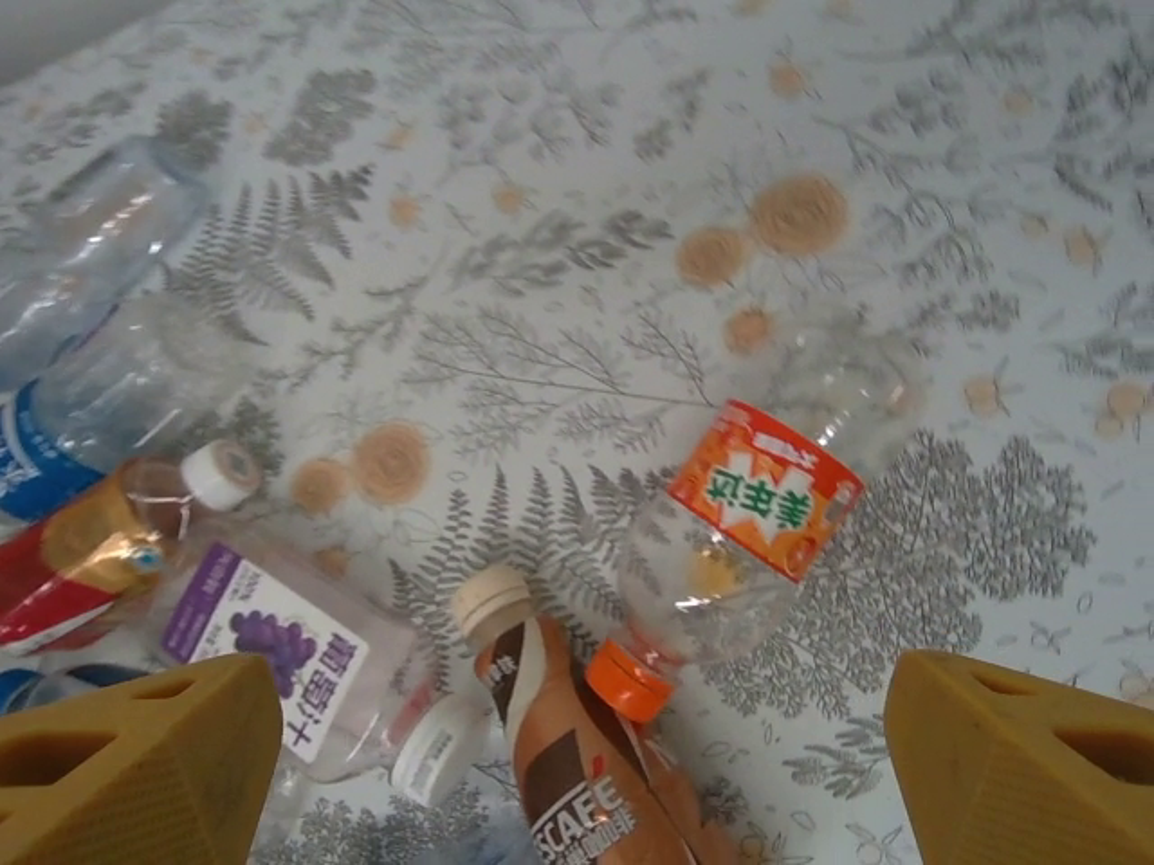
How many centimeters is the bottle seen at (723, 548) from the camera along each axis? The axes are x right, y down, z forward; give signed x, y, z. (4.7, 3.8, 23.1)
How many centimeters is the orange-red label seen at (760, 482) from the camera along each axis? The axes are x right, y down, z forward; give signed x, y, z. (5.9, 1.7, 23.1)
